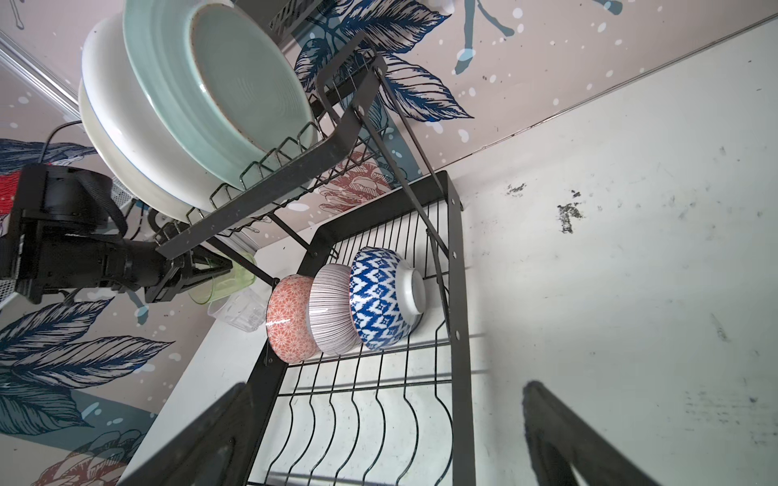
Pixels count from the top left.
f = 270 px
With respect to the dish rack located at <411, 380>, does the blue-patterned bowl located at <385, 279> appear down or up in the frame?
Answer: Up.
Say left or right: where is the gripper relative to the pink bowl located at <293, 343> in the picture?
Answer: Right.
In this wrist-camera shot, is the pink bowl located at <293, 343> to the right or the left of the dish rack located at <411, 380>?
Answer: Left.
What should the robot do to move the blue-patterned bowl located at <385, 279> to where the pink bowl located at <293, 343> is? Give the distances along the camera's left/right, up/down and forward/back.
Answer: 11.7cm left / 8.4cm down / 5.9cm forward.
